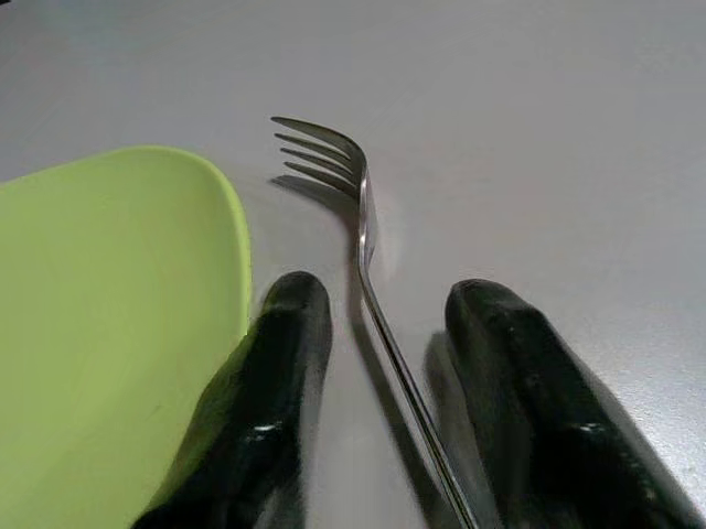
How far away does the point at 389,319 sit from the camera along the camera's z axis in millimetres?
111

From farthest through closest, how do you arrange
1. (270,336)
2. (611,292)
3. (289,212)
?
(289,212) → (611,292) → (270,336)

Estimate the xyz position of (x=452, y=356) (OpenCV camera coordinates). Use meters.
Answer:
(0.021, 0.021, 0.098)

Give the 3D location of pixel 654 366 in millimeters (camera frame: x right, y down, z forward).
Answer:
(63, 22, 95)

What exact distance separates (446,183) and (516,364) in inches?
3.25

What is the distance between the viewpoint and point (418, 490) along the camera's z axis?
0.302ft

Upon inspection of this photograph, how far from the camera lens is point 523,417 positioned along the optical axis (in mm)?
64

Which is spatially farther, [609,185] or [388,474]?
[609,185]

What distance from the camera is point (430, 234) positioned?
129 millimetres

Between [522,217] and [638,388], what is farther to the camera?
[522,217]

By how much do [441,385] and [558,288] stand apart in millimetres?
38

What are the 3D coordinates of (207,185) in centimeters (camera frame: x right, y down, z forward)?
(-4.5, -2.3, 13.9)

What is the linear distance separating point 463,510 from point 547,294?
5.6cm

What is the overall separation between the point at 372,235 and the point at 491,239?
0.108 ft

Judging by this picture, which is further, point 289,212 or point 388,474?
point 289,212

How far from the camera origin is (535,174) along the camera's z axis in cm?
13.5

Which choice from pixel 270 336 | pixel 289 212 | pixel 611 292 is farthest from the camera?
pixel 289 212

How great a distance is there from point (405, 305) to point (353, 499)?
0.148ft

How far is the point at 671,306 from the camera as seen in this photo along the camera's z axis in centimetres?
10.1

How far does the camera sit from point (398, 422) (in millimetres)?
102

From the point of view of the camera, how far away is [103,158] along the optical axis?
0.164m

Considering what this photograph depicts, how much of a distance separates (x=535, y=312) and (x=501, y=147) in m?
0.080

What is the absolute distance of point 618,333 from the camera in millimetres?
101
